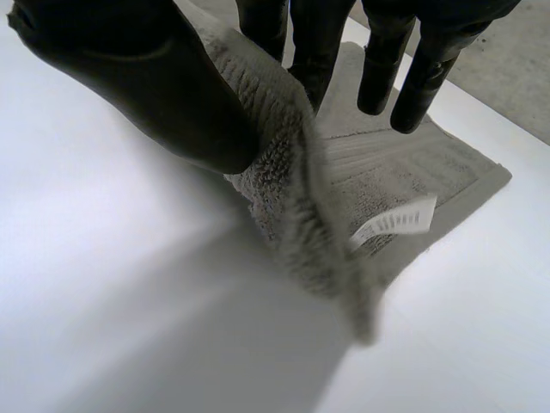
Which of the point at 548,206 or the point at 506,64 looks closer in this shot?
the point at 548,206

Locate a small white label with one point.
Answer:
[394, 222]

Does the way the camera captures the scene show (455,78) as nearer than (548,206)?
No

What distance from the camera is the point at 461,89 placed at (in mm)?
601

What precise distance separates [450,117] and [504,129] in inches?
4.35

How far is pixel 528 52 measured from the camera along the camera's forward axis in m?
0.528

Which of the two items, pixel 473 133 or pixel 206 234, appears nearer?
pixel 206 234

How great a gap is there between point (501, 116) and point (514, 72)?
7.0 centimetres

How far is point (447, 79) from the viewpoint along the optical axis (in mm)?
612

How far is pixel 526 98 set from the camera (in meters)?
0.548

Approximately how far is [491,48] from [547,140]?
0.177 meters

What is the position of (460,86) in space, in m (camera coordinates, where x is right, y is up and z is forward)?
(0.337, 0.210, 0.602)

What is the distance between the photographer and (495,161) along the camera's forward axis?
0.435 m

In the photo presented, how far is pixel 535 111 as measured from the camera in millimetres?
545

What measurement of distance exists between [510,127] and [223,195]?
1.667 ft

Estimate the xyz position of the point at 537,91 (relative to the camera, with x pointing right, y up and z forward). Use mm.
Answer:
(424, 179, 536)

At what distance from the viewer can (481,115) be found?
53.7cm

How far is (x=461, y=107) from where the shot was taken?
537 millimetres
